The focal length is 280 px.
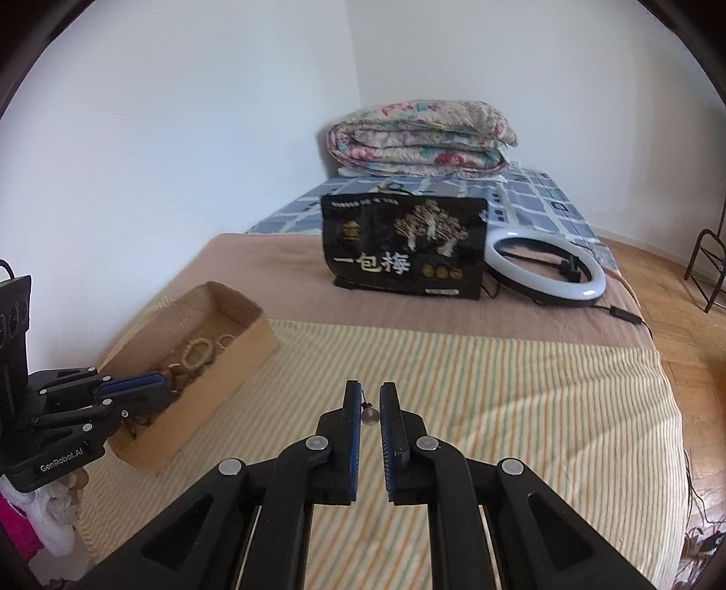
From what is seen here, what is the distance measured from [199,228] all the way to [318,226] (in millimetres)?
322

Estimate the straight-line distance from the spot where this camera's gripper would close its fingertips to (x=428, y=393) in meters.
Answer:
0.17

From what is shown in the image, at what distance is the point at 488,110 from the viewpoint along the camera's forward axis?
722 mm

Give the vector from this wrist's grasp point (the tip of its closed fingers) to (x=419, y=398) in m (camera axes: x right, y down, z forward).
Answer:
(0.054, 0.048, 0.144)

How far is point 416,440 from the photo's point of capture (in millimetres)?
82

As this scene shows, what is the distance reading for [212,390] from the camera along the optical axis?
0.27 meters

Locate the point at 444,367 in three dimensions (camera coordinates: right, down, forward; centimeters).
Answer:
(8.9, 5.8, 29.8)

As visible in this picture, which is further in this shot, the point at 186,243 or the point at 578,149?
the point at 578,149

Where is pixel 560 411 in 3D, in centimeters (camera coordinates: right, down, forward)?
(20.5, 10.0, 22.8)

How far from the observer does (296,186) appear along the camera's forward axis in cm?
95.2

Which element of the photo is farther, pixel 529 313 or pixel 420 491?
pixel 529 313

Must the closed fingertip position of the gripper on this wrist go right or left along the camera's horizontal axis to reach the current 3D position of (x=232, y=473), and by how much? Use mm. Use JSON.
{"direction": "left", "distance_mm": 38}

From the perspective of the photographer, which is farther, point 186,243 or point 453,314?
point 186,243

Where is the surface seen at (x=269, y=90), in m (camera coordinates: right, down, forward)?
(-0.320, -0.757, 0.669)

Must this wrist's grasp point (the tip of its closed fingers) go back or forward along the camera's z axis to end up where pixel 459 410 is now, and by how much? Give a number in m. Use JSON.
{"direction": "forward", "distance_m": 0.125}

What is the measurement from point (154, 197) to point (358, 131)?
79.7 cm

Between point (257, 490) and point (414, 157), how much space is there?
3.685 ft

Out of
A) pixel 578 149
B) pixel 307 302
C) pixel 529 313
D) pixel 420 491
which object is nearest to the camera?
pixel 420 491

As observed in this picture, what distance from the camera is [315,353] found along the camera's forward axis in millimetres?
338

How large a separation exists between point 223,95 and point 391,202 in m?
0.67

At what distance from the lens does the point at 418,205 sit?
33.5 cm

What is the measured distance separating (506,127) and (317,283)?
2.983 ft

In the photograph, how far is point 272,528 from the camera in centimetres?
4.6

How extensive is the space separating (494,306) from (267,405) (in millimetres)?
325

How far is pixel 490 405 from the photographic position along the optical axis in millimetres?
252

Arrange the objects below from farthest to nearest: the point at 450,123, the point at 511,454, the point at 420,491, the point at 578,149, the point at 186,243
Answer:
1. the point at 578,149
2. the point at 450,123
3. the point at 186,243
4. the point at 511,454
5. the point at 420,491

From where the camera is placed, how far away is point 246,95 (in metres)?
0.60
